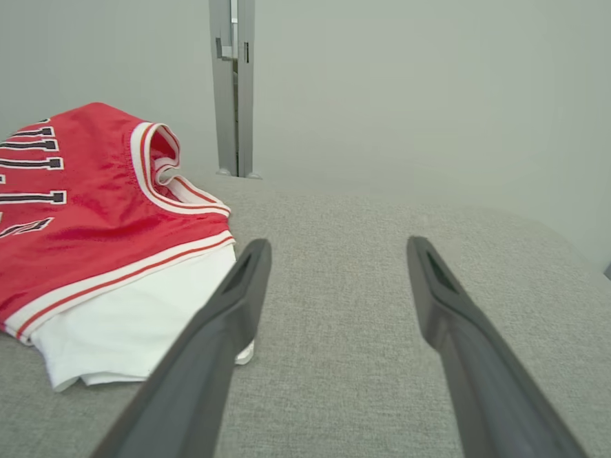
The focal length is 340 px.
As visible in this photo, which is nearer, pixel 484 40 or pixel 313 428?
pixel 313 428

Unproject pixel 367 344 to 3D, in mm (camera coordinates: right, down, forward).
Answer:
(44, 83, 243)

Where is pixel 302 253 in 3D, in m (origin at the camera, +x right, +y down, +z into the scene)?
(-0.003, 0.022, 0.320)

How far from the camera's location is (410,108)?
0.666 meters

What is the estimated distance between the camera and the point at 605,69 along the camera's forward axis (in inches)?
23.31

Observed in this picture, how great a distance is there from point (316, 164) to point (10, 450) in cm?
65.3

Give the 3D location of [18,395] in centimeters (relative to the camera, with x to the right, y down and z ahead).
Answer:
(-16.1, 9.4, 19.4)

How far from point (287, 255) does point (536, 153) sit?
665 mm

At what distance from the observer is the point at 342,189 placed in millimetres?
768

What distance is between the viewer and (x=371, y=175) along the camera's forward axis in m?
0.751

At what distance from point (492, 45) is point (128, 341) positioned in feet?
2.349

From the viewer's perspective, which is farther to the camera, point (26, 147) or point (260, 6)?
point (260, 6)

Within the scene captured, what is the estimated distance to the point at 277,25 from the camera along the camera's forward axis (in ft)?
1.996

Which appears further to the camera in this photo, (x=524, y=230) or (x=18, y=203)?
(x=524, y=230)

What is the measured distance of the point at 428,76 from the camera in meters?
0.631

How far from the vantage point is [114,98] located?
0.703 metres

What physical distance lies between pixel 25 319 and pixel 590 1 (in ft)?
2.862

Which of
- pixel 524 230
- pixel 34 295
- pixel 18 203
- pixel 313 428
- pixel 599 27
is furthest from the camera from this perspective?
pixel 599 27

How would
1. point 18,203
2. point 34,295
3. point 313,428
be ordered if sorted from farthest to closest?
point 18,203 → point 34,295 → point 313,428

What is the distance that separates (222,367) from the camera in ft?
0.243

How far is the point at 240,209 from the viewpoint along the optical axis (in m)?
0.374

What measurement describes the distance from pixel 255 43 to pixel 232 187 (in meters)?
0.356

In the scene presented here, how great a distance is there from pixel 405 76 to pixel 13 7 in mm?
749
